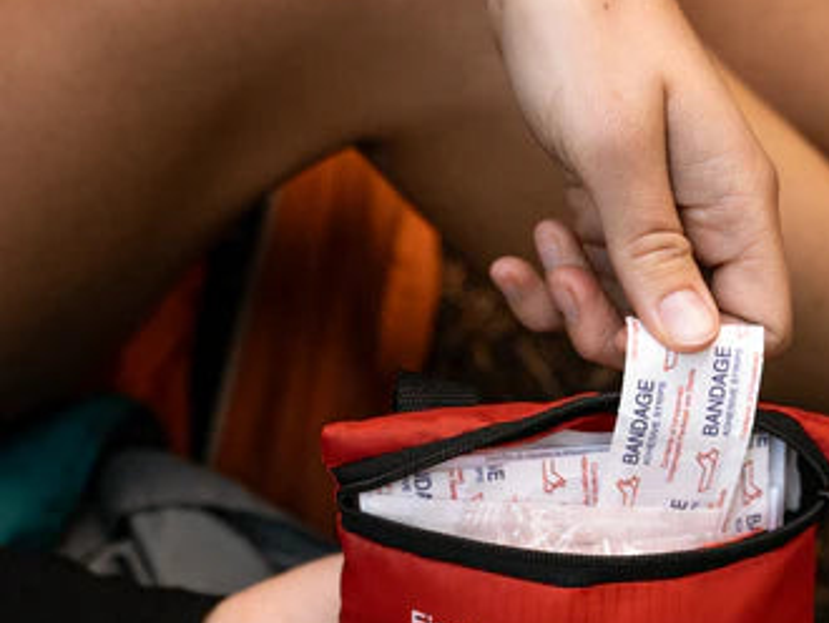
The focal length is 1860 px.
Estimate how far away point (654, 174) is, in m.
0.510
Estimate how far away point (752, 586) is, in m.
0.484
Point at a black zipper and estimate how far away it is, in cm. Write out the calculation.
Pixel: (546, 558)
Endpoints: (340, 503), (827, 508)
Apparent size = sqrt((827 - 340)^2 + (508 - 503)^2) = 487 px
True size: about 12.4 cm
Depth = focal length * true size / apparent size = 1860 * 12.4 / 487 = 47.4 cm
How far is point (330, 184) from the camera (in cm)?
78.9
